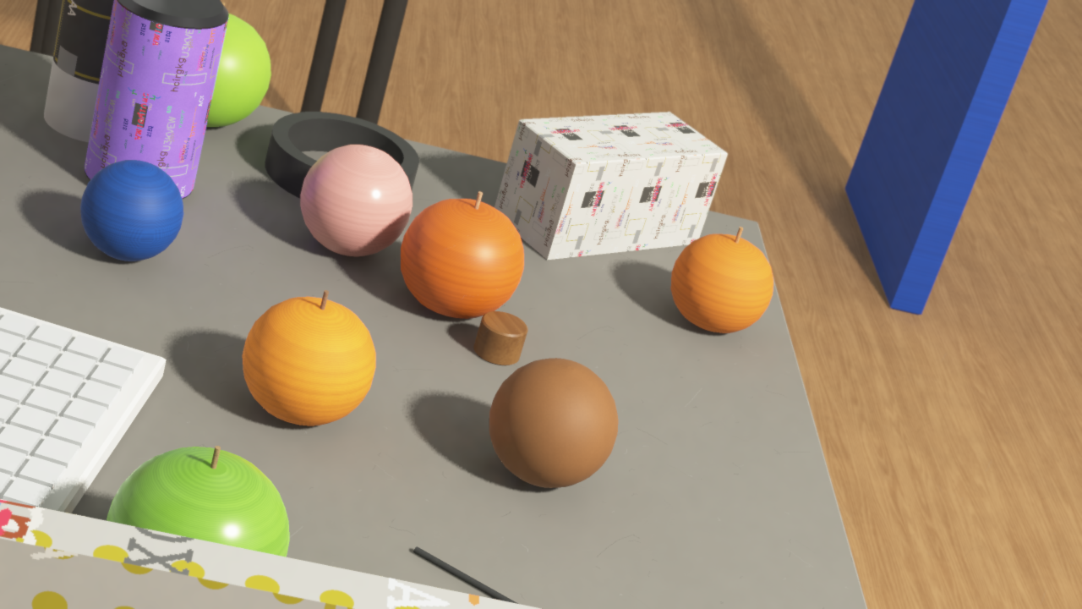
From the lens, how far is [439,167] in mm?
1359

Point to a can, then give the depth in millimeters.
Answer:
(157, 85), 1156 millimeters

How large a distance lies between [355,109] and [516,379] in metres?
2.032

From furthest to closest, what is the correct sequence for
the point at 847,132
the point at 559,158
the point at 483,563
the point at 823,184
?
the point at 847,132
the point at 823,184
the point at 559,158
the point at 483,563

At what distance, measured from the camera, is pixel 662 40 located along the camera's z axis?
366.0 centimetres

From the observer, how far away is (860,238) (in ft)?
10.133

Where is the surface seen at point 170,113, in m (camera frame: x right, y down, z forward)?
(-0.216, -0.111, 1.167)

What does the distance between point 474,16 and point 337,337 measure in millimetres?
2555

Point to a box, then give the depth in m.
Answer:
(609, 183), 1.274 m

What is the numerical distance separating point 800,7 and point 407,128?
4.394 ft

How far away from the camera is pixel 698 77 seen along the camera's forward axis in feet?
11.602

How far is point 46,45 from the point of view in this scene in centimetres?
232.0

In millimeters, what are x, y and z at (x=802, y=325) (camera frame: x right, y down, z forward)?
(360, 29, 2764)

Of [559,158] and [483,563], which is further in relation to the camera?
[559,158]

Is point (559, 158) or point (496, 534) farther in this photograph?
point (559, 158)

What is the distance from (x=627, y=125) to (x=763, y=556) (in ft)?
1.257

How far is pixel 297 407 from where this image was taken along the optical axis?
1003mm

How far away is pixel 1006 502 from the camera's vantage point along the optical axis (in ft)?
8.127

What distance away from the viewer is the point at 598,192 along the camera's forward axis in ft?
4.173
